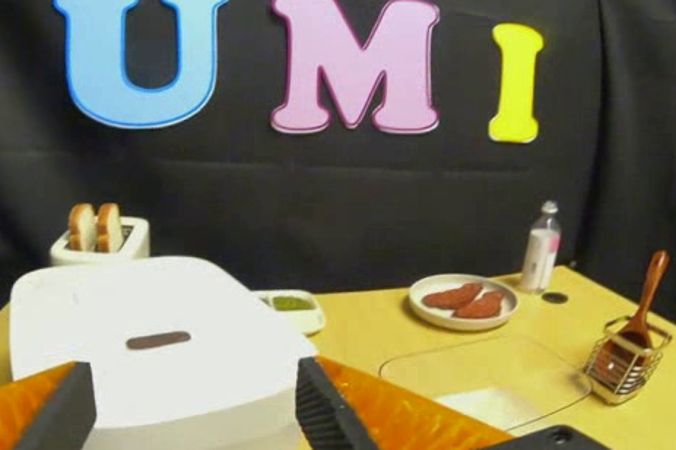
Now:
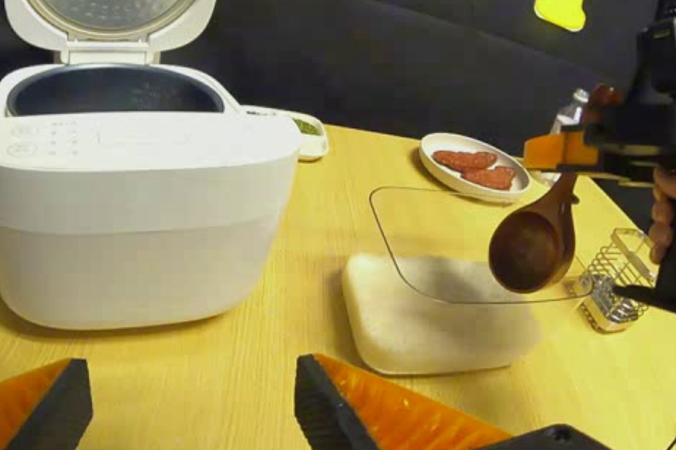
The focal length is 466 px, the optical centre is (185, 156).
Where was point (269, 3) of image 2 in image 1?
[245, 189]
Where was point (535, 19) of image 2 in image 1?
[491, 143]
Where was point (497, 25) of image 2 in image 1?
[458, 160]
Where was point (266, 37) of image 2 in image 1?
[247, 219]
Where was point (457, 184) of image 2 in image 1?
[451, 323]
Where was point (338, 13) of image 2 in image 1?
[309, 186]
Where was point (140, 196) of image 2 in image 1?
[201, 438]
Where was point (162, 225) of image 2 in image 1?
out of view
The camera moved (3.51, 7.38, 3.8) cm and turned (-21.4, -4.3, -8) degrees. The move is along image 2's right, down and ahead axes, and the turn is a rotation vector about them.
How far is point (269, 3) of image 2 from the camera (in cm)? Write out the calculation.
Same point in image 1: (245, 189)
Lens distortion: too large to triangulate
Depth by eye ~ 77.5 cm
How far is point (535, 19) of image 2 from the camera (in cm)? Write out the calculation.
Same point in image 1: (491, 143)
Lens distortion: too large to triangulate
Depth by eye ~ 68.0 cm
